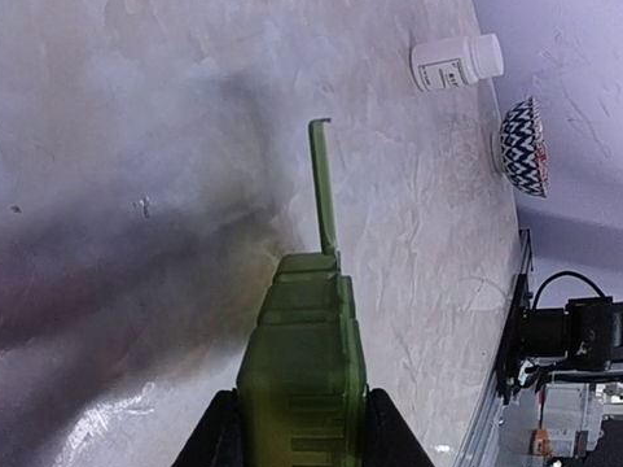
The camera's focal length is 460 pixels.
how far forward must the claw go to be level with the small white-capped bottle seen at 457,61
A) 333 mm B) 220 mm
B
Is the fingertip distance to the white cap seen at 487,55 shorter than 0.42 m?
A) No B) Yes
B
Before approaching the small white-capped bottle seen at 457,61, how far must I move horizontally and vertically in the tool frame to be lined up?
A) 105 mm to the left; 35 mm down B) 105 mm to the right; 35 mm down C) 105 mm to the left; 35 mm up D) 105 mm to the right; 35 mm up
D
